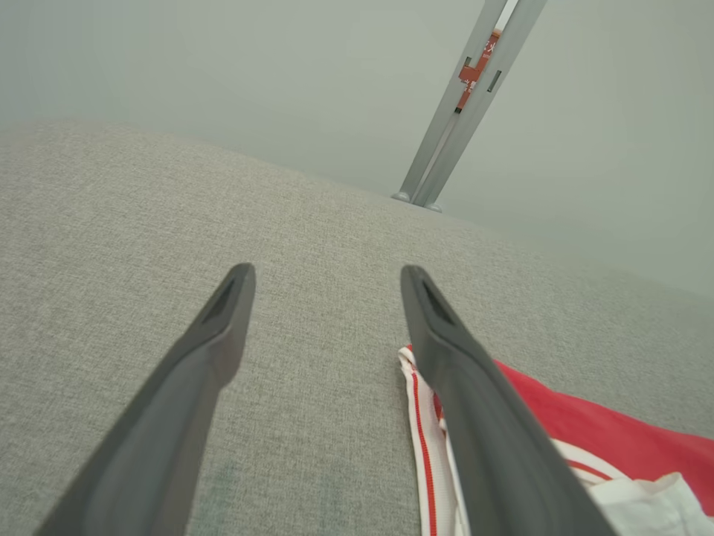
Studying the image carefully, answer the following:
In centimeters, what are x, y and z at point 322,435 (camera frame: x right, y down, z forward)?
(-1.8, 8.6, 18.7)

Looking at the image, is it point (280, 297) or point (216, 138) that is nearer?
point (280, 297)

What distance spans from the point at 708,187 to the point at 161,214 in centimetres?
95.6

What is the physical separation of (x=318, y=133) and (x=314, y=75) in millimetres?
101

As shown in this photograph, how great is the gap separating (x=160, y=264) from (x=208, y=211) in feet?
0.241

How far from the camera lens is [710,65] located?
597 mm

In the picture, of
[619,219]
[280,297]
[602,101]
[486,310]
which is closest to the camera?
[280,297]

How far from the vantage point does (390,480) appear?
0.183 meters

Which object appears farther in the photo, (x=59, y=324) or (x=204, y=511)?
(x=59, y=324)

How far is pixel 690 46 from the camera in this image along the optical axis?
0.580m

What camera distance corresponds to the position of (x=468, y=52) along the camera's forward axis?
1.937ft

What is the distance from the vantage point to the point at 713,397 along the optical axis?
1.083 feet

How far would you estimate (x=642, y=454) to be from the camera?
238mm

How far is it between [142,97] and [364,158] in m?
0.433

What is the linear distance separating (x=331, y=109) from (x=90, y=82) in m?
0.452

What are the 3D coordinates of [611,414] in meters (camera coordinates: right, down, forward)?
(0.168, 0.097, 0.256)

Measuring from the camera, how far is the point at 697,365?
362mm

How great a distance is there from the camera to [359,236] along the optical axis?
329mm

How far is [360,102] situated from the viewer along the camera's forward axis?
2.084ft

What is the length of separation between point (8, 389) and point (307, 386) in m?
0.145

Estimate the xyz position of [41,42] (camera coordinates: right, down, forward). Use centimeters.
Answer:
(-55.7, -40.1, 54.6)

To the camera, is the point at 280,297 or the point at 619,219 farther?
the point at 619,219

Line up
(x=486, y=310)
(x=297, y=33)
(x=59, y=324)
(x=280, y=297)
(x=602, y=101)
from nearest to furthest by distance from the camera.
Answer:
(x=59, y=324), (x=280, y=297), (x=486, y=310), (x=297, y=33), (x=602, y=101)
